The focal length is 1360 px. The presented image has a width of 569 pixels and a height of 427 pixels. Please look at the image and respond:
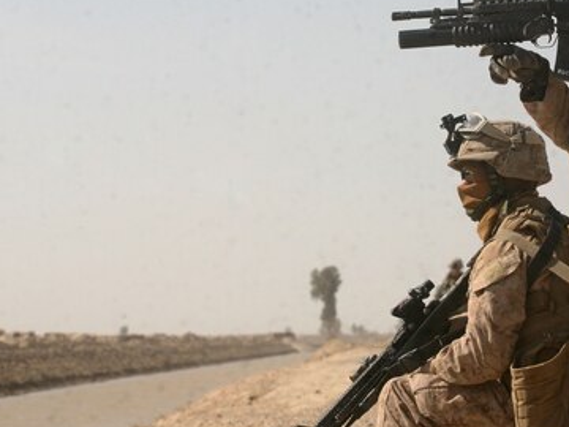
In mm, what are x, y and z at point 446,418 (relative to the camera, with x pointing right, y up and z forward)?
(659, -833, 5525)

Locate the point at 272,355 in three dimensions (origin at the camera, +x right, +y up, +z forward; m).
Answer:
(-0.66, -7.92, 76.16)

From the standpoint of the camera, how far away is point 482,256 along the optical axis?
571cm

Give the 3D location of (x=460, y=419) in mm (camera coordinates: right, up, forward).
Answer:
(718, -840, 5532)

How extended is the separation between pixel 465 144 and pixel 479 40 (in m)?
1.23

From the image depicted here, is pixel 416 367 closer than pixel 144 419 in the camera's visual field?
Yes

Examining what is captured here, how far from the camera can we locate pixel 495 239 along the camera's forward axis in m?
5.71

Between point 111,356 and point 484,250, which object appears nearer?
point 484,250

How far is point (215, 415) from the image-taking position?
1864 centimetres

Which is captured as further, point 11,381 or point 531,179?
point 11,381

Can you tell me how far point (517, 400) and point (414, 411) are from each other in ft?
1.41

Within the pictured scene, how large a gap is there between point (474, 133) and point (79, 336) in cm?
7472

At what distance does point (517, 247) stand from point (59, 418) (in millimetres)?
22918

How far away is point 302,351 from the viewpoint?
79895 millimetres

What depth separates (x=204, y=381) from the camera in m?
41.6

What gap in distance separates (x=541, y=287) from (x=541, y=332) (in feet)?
0.62

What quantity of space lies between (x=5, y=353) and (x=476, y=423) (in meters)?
44.0

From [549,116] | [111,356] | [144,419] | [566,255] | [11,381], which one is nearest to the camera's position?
[549,116]

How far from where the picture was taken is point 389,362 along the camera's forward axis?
20.8 ft

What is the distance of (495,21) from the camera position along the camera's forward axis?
488 cm

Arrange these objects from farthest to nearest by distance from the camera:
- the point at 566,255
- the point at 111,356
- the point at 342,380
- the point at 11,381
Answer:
the point at 111,356
the point at 11,381
the point at 342,380
the point at 566,255

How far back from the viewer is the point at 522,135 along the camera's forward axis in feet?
19.9

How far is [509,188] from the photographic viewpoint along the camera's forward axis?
6035 mm
